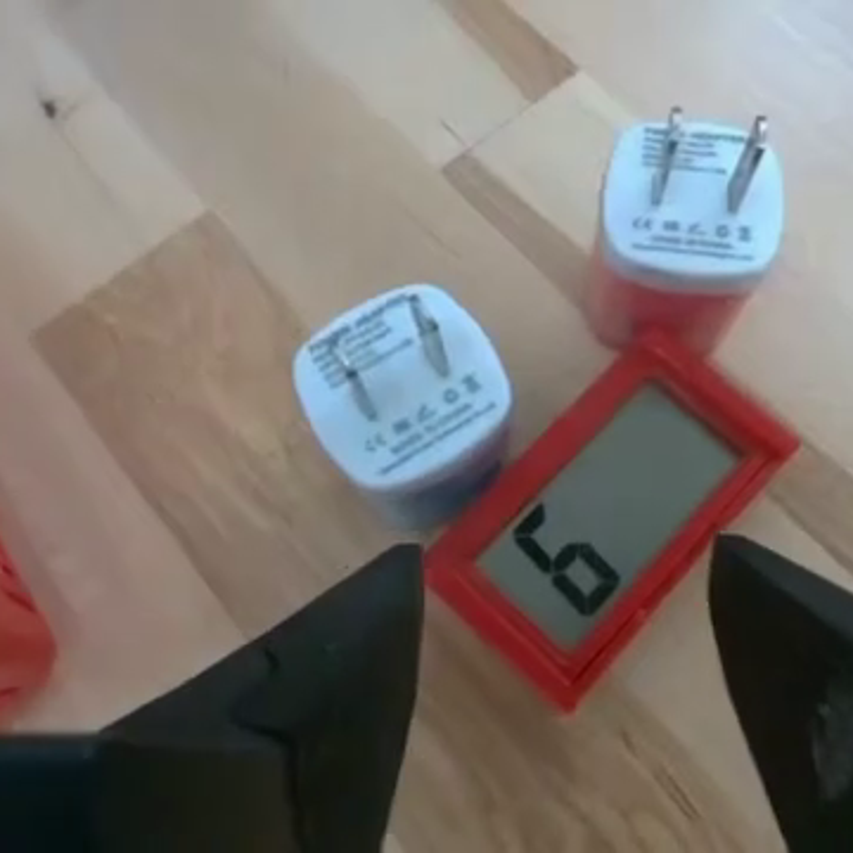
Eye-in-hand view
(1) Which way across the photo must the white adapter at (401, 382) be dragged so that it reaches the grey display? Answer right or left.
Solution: right
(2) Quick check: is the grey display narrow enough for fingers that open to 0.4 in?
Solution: Nope.
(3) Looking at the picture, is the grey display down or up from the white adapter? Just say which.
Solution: down
